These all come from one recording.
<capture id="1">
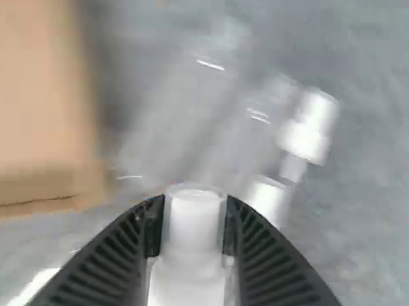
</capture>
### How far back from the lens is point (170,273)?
About 12.4 centimeters

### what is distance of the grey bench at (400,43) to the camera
About 24.7 centimeters

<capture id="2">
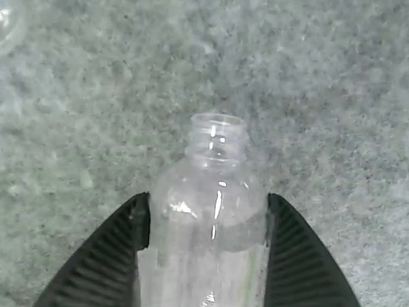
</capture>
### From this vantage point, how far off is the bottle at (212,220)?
About 14.4 centimeters

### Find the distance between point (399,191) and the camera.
About 15.4 centimeters

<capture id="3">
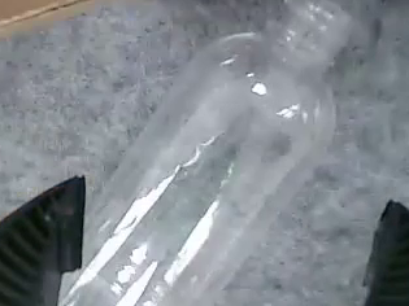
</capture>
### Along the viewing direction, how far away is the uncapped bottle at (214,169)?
About 18.0 centimeters

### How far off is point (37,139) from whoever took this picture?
About 18.4 centimeters

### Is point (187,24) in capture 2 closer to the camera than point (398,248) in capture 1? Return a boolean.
True

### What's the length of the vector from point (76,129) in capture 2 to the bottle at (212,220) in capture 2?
About 6.3 centimeters

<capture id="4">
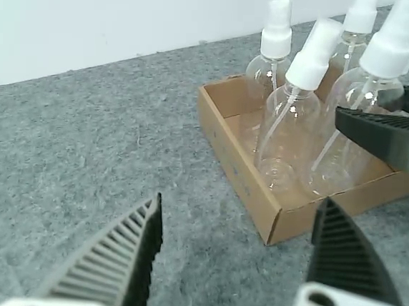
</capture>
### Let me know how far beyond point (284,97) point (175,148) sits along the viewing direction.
About 10.0 centimeters

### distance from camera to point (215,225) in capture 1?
About 12.2 centimeters

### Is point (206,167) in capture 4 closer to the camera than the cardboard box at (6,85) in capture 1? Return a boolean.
False

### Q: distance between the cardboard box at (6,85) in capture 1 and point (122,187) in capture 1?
About 9.8 centimeters

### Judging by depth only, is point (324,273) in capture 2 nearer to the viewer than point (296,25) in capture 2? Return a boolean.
True

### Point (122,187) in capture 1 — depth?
About 24.8 centimeters

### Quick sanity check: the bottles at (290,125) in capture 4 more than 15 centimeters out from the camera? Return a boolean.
True

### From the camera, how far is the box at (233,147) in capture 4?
About 27.9 centimeters

